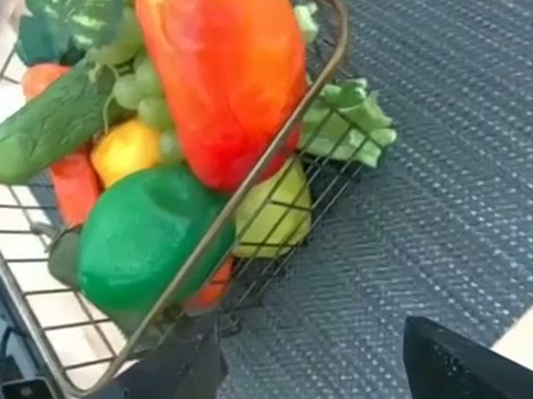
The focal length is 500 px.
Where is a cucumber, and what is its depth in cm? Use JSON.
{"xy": [56, 123], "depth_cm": 25.8}
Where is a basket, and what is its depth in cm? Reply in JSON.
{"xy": [84, 345], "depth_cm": 43.7}
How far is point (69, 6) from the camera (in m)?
0.224
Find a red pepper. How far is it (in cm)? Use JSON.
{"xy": [222, 35], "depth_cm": 17.4}
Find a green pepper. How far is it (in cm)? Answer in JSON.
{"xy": [155, 211], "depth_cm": 22.8}
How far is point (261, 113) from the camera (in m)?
0.192
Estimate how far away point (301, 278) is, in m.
0.323
